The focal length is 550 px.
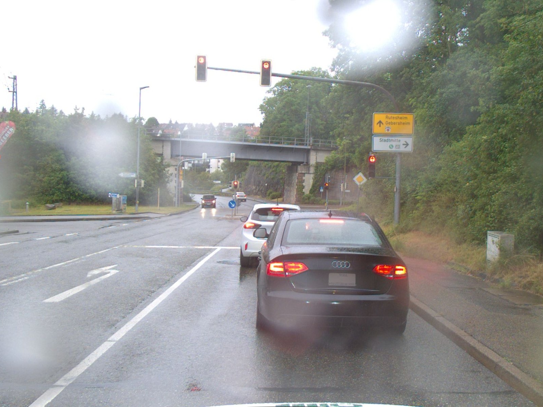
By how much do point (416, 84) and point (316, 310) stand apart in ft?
90.3

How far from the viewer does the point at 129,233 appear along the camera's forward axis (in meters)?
24.6

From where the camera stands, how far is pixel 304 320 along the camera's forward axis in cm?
562

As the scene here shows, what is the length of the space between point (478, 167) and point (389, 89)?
2134 centimetres

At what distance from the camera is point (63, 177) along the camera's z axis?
194ft

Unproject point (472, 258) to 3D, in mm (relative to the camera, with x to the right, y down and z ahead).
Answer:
(4720, 1226, 12733)

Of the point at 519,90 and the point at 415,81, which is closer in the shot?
the point at 519,90

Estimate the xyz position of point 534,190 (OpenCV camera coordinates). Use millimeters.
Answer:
(5424, -263, 11130)

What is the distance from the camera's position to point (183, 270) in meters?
12.0

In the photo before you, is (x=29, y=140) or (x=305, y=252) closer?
(x=305, y=252)

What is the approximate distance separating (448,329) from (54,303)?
550 cm

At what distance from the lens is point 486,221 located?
13.1 metres

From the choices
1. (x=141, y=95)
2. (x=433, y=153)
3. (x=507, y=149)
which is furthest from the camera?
(x=141, y=95)

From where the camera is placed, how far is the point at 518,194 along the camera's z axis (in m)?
11.8

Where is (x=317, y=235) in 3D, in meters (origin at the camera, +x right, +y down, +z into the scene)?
(0.48, 0.32, 5.75)

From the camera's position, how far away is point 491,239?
1166 centimetres

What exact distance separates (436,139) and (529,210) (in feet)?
43.2

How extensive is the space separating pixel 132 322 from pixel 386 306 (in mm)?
3184

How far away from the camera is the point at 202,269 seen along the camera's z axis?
12.0 m

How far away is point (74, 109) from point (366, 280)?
228 ft

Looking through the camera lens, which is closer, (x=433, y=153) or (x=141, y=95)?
(x=433, y=153)

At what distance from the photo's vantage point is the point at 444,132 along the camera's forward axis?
23.4 m

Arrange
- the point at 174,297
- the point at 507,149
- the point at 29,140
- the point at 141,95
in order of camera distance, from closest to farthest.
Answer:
1. the point at 174,297
2. the point at 507,149
3. the point at 141,95
4. the point at 29,140
